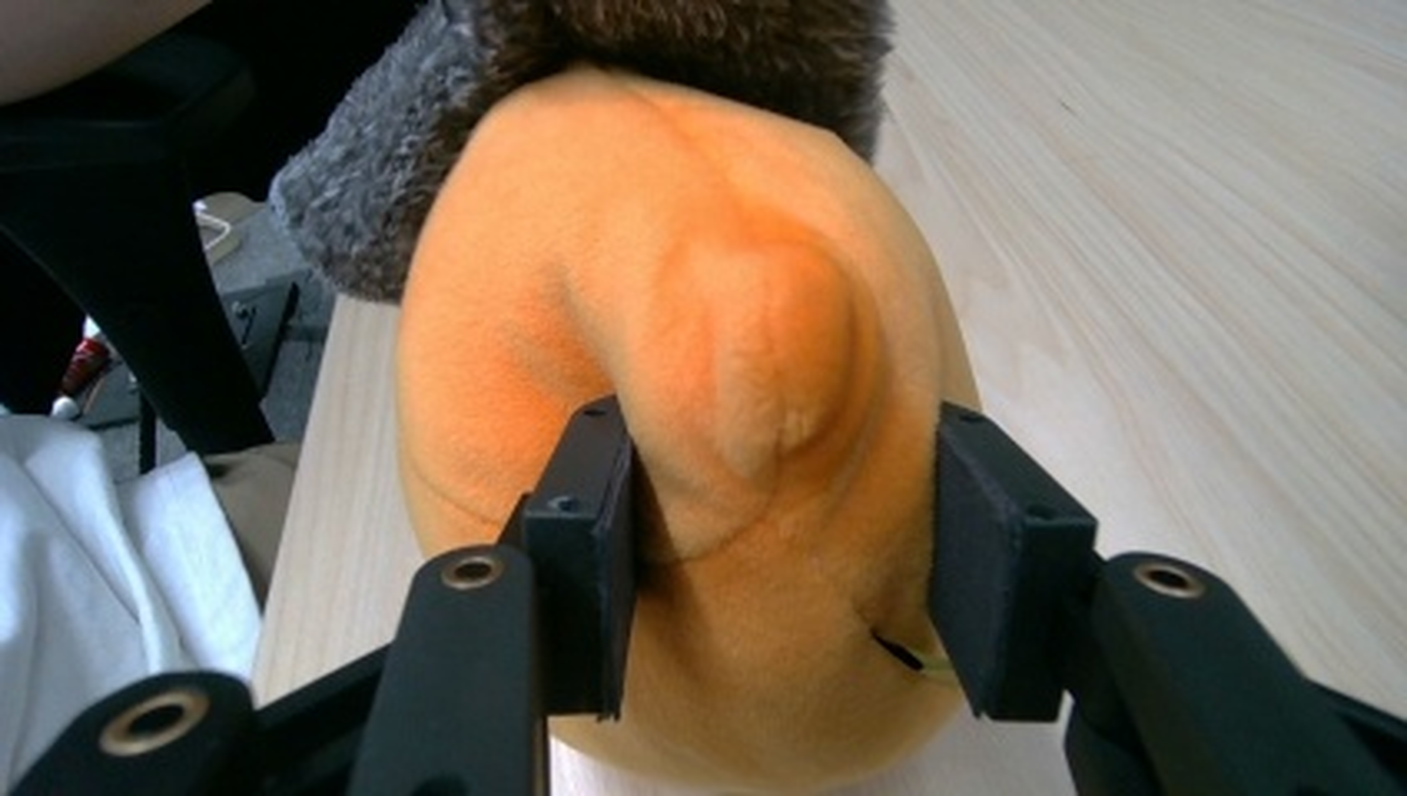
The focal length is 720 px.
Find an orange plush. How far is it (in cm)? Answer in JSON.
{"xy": [675, 260], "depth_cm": 8.5}
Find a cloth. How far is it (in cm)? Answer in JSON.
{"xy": [131, 605], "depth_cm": 28.1}
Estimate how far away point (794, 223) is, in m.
0.089
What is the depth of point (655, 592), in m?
0.089
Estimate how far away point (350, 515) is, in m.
0.227
